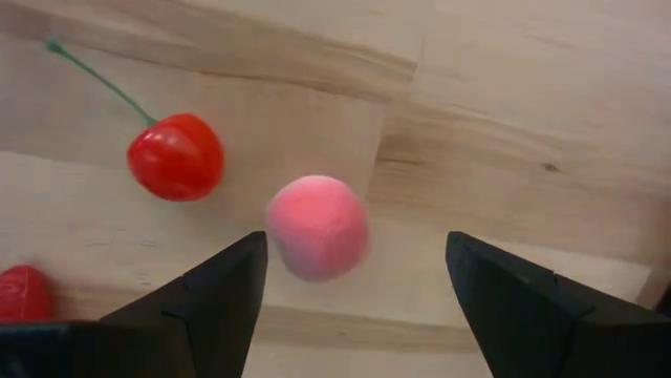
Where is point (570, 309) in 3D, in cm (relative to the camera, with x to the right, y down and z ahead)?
(4.3, 2.2, 6.1)

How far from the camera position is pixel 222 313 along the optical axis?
0.232 ft

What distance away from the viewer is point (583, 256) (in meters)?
0.145

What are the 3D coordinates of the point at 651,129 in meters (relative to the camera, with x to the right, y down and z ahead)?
(0.122, -0.023, 0.130)

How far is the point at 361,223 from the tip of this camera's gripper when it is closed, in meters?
0.012

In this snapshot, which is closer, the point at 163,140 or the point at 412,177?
the point at 163,140

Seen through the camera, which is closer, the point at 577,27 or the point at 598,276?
the point at 577,27

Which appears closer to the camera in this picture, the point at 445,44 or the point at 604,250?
the point at 445,44

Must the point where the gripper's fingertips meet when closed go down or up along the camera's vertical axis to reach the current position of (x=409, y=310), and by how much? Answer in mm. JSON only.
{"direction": "down", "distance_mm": 32}

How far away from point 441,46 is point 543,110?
46 mm

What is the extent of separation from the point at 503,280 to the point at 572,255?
91 millimetres

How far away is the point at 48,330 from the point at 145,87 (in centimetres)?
9.0

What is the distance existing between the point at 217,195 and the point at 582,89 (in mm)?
135

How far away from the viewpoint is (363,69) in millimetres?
111

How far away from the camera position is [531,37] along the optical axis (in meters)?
0.114

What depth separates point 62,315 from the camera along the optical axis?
0.126 meters

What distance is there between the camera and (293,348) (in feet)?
0.467

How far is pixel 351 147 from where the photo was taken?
119 mm

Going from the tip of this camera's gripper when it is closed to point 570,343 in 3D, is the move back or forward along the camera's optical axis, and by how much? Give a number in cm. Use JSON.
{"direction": "back", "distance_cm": 4.9}

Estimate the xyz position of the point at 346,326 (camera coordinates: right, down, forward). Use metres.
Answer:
(0.005, 0.057, 0.142)

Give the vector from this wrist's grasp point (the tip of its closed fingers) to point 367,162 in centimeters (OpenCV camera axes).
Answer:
(0.1, -2.8, 1.2)

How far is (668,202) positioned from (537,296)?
124 mm

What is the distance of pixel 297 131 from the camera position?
11.5 centimetres

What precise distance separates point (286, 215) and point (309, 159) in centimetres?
2.1

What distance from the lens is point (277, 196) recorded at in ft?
0.393
